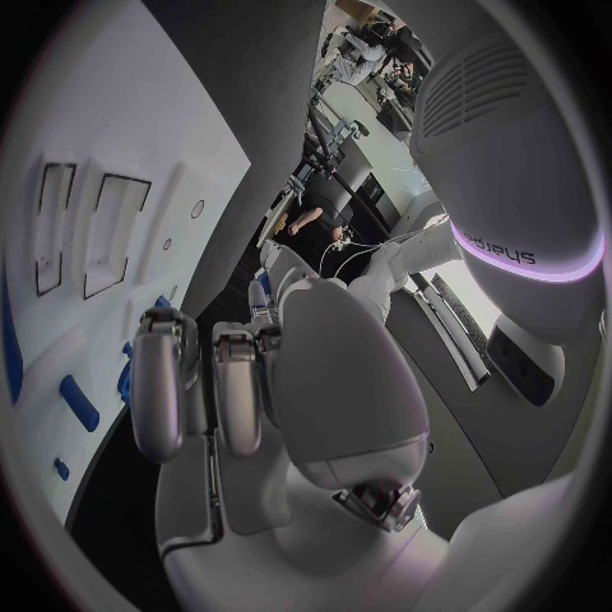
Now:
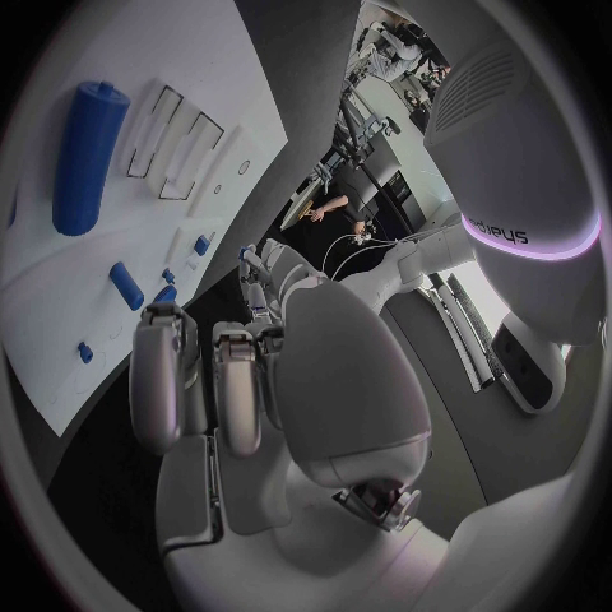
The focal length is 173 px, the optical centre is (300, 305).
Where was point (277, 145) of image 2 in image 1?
[238, 173]
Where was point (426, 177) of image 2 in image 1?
[397, 175]
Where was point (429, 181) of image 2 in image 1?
[400, 178]
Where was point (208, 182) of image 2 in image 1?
[152, 243]
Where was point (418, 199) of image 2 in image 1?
[391, 197]
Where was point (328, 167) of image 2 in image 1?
[299, 180]
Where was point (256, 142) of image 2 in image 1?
[209, 176]
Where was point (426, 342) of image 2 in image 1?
[414, 337]
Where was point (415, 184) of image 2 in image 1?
[386, 182]
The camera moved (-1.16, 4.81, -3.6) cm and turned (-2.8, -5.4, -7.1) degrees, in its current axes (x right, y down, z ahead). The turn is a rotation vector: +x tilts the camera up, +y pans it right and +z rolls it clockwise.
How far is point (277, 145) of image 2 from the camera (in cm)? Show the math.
Match in image 1: (238, 173)
Lens distortion: too large to triangulate
Depth by eye ≈ 26.8 cm
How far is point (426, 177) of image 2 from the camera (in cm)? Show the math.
Match in image 1: (397, 175)
Lens distortion: too large to triangulate
Depth by eye ≈ 268.4 cm
